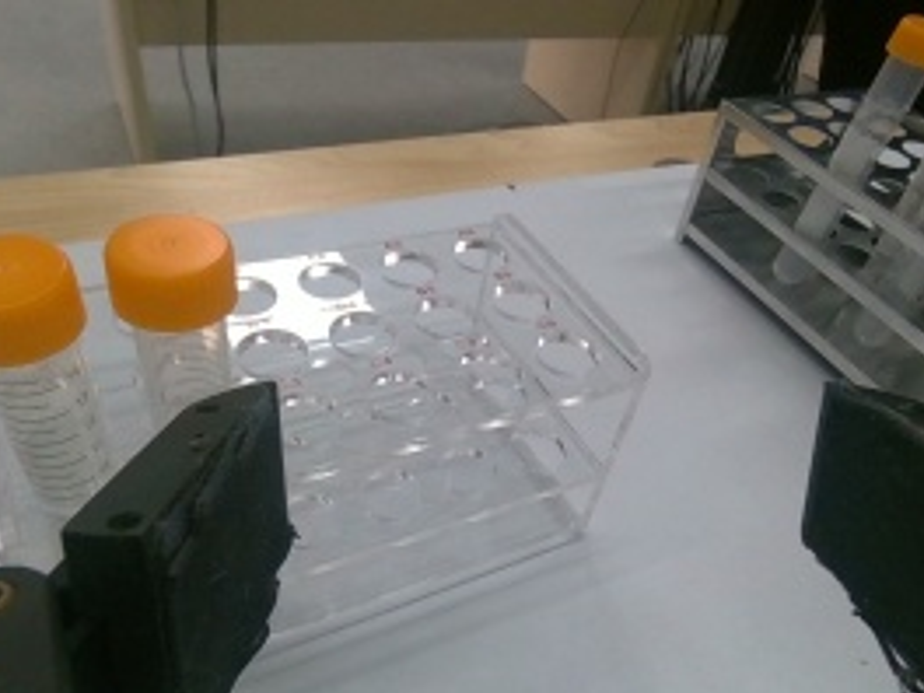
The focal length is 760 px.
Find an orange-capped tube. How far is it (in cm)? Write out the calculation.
Pixel: (166, 253)
Edge pixels: (132, 328), (235, 293)
Apparent size = sqrt((235 - 132)**2 + (328 - 293)**2) = 109 px
Real size ~ 1.8 cm
Depth = focal length * real size / apparent size = 760 * 1.8 / 109 = 12.6 cm
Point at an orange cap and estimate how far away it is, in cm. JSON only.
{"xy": [1, 292], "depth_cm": 11.4}
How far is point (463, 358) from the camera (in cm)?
19.6
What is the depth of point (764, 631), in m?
0.23
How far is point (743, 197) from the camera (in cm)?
34.4
